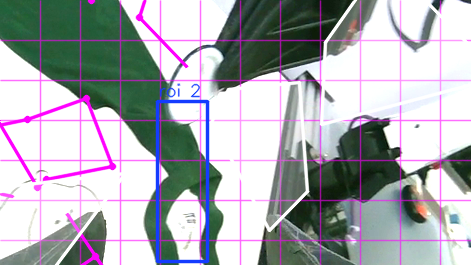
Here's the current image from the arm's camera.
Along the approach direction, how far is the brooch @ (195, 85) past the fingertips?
About 3.3 in.
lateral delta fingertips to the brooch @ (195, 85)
Right: 0.1 in.
